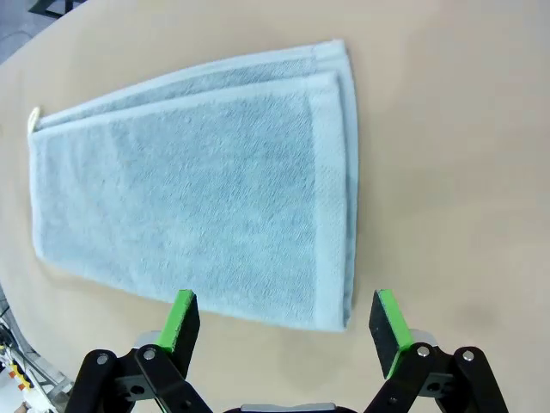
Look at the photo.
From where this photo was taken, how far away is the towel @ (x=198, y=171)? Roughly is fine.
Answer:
21 cm
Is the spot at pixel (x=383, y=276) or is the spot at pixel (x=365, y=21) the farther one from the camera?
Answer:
the spot at pixel (x=383, y=276)
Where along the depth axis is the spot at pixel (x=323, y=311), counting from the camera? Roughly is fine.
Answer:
21 cm
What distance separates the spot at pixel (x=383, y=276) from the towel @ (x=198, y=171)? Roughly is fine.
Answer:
14 cm
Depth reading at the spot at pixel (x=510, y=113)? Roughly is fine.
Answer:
13 cm
